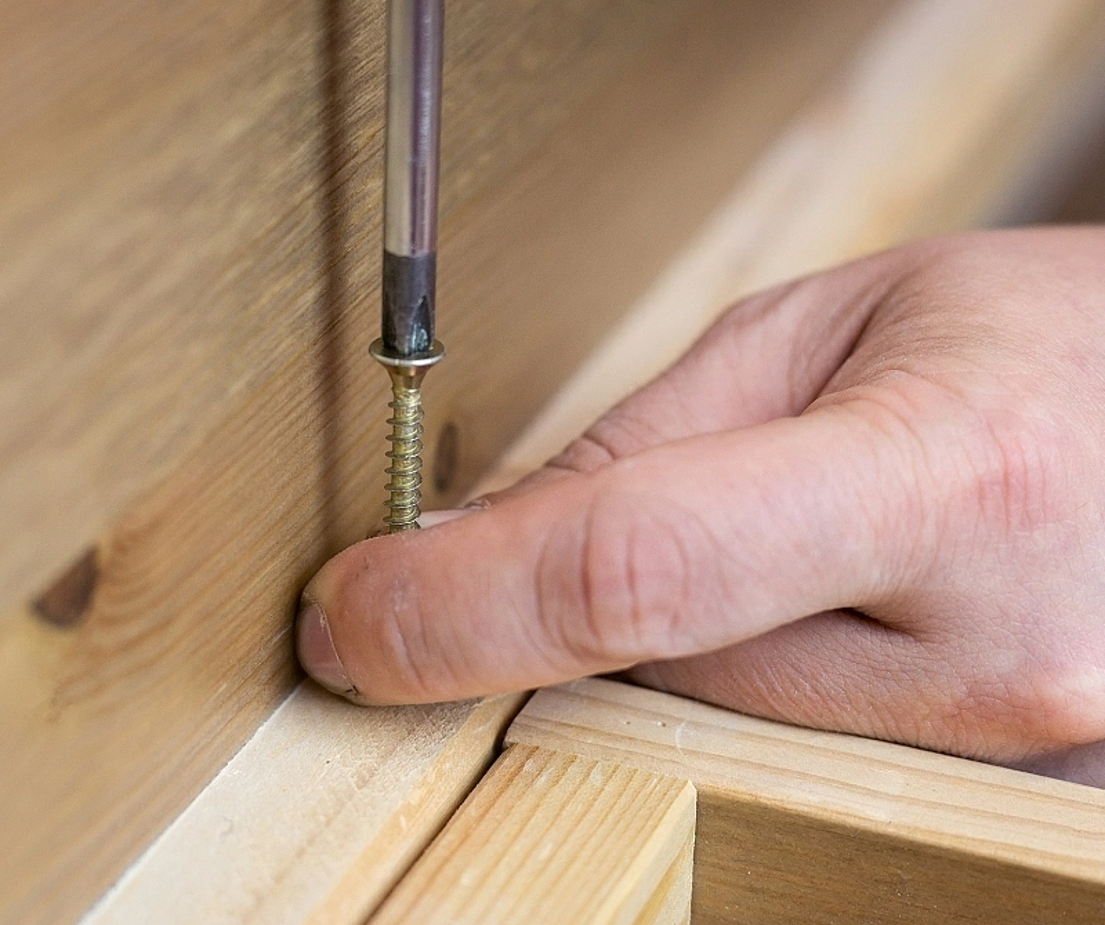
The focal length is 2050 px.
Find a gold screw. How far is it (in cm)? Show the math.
Pixel: (405, 434)
Endpoints: (401, 532), (408, 356)
Size in the image = √((408 − 401)² + (532 − 356)²) = 176 px
Physical size ≈ 2.1 cm
Distance from the camera = focal length × physical size ÷ size in the image = 2050 × 2.1 ÷ 176 = 24.5 cm
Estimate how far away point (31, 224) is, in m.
0.187
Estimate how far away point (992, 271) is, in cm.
27.9
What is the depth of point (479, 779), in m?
0.247
